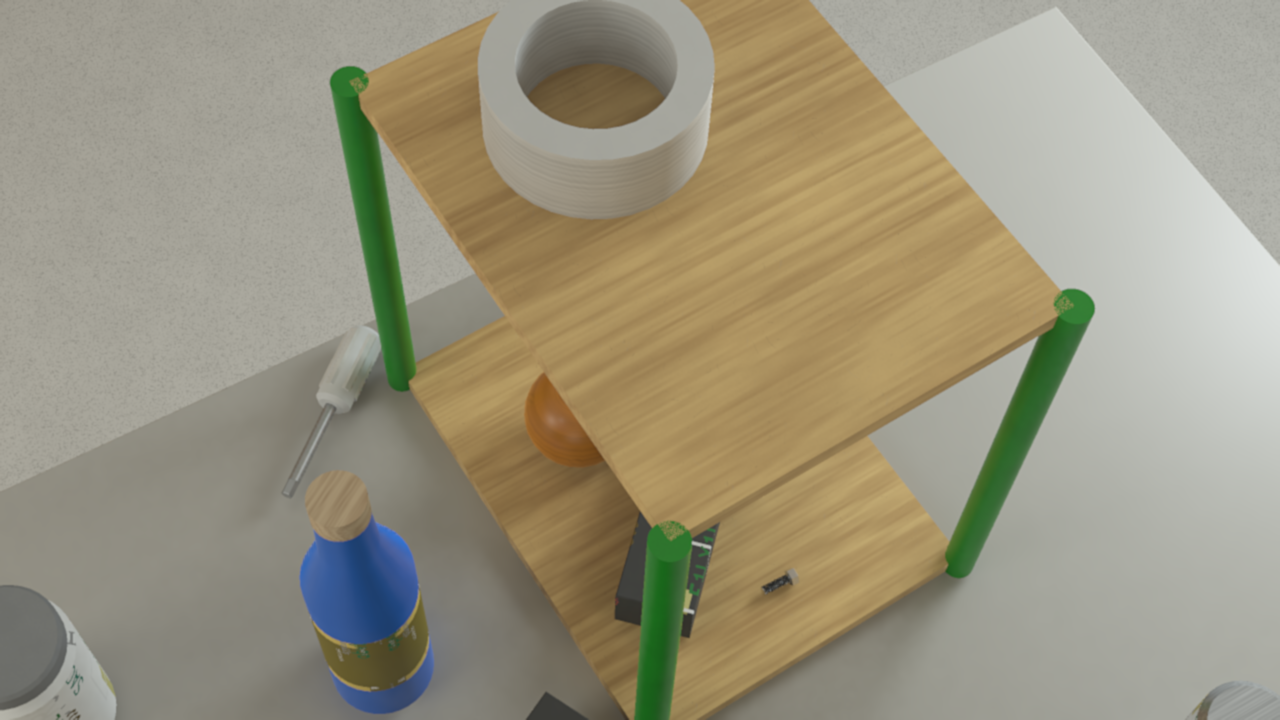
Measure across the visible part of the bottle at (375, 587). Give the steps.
Physical size ≈ 5.8 cm
Endpoints: (306, 605), (417, 577)
Size in the image = √((417 − 306)² + (605 − 577)²) = 114 px
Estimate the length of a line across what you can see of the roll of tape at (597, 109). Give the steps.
Physical size ≈ 10.5 cm
Endpoints: (481, 109), (710, 109)
Size in the image = 710 − 481 = 229 px
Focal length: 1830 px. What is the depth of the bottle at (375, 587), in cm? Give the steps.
Distance = focal length × physical size / size in the image = 1830 × 5.8 / 114 = 93.1 cm
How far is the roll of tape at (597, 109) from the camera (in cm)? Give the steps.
Distance = focal length × physical size / size in the image = 1830 × 10.5 / 229 = 83.9 cm
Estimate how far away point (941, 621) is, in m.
1.097
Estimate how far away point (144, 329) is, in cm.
226.3
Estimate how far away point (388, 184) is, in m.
2.378
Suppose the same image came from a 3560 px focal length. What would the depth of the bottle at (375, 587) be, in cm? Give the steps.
Distance = focal length × physical size / size in the image = 3560 × 5.8 / 114 = 181.1 cm
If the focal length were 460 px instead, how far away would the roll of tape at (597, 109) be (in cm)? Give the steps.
Distance = focal length × physical size / size in the image = 460 × 10.5 / 229 = 21.1 cm
